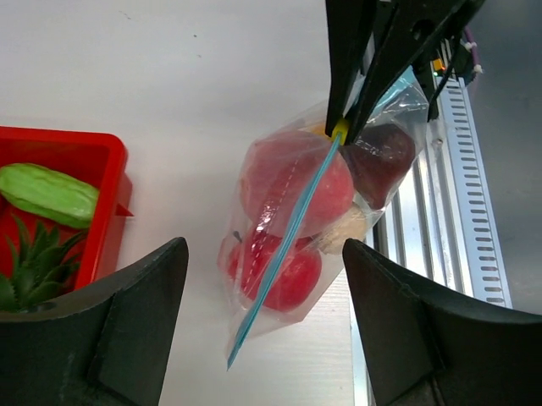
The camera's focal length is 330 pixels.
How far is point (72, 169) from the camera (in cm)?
34.3
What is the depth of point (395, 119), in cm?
20.7
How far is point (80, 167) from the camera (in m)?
0.337
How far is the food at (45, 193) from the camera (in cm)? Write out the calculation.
Actual size: about 4.6 cm
Edges: (39, 215), (53, 170)
Size in pixels = sqrt((53 - 39)^2 + (215 - 170)^2) = 47 px
Distance from the camera = focal length * actual size / size in pixels = 330 * 4.6 / 47 = 32.3 cm
